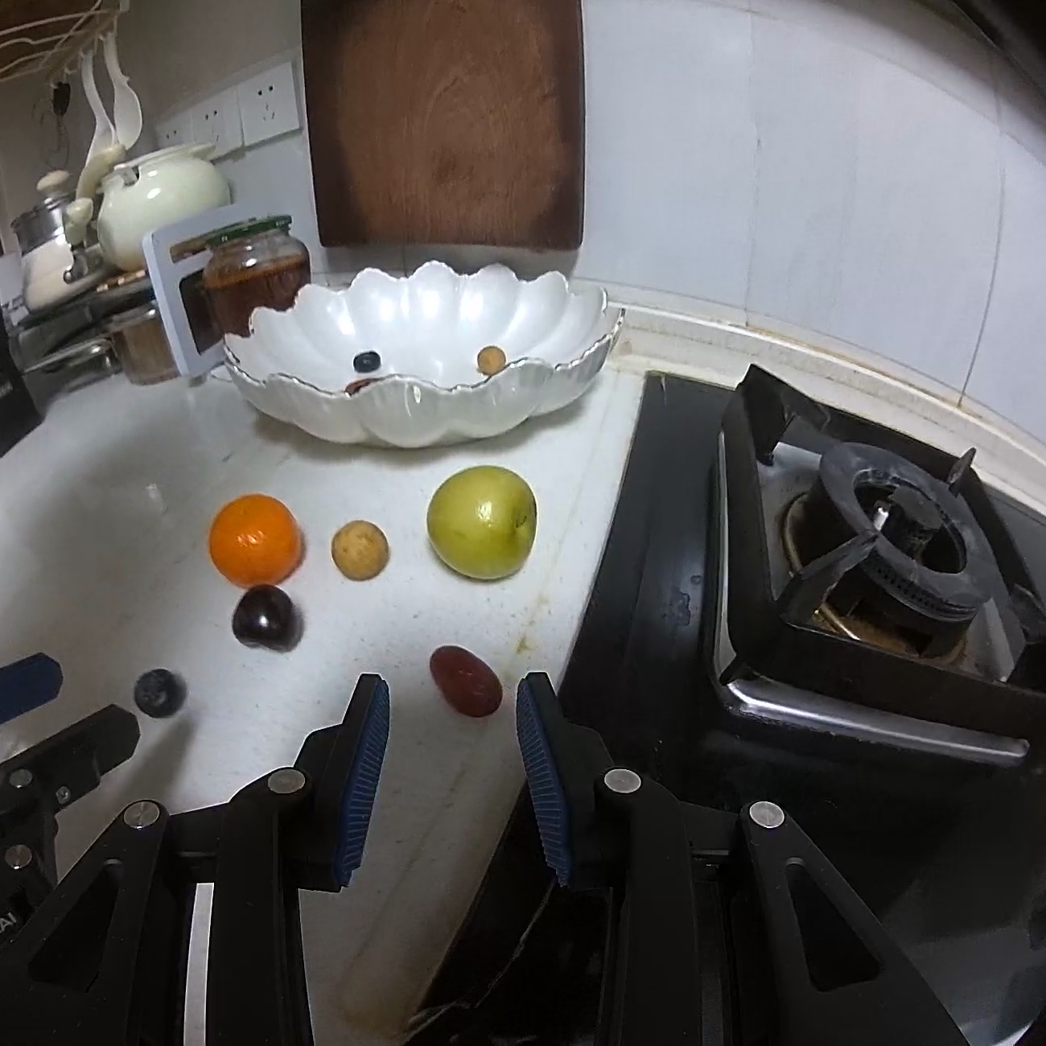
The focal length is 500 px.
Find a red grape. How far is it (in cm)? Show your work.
Location: (463, 678)
Edge pixels: (444, 701), (484, 661)
Size in pixels = sqrt((484 - 444)**2 + (701 - 661)**2) = 57 px
Actual size ~ 2.1 cm
Distance = focal length * actual size / size in pixels = 500 * 2.1 / 57 = 18.4 cm
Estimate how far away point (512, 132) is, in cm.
29.7
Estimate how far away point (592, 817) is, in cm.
7.1
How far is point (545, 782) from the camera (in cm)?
8.5
